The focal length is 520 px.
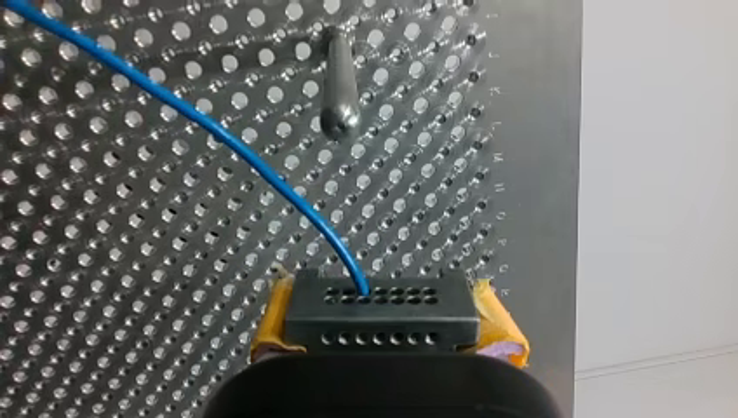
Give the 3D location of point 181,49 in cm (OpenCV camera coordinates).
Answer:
(-10.1, -9.2, 27.9)

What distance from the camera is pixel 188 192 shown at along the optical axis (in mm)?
315

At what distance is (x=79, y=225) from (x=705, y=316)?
4.368 feet

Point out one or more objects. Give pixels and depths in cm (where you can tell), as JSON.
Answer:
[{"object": "blue cable", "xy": [256, 162]}, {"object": "black perforated block", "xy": [383, 309], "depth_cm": 11.2}]

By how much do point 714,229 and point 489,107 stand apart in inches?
41.17

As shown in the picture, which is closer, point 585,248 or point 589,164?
point 589,164

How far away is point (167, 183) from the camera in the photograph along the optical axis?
1.022 feet

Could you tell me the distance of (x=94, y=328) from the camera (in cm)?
35.4

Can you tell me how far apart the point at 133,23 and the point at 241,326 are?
198 millimetres

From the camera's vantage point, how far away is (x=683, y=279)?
1172mm

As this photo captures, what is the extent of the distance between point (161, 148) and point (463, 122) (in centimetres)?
17.6

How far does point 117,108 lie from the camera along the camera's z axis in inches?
11.45

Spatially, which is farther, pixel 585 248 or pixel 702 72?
pixel 585 248

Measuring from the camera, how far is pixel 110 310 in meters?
0.35

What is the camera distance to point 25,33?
0.27 meters

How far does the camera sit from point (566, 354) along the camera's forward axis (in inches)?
15.40

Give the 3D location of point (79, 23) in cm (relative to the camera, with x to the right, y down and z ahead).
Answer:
(-15.0, -10.3, 27.0)

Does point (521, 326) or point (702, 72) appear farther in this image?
point (702, 72)
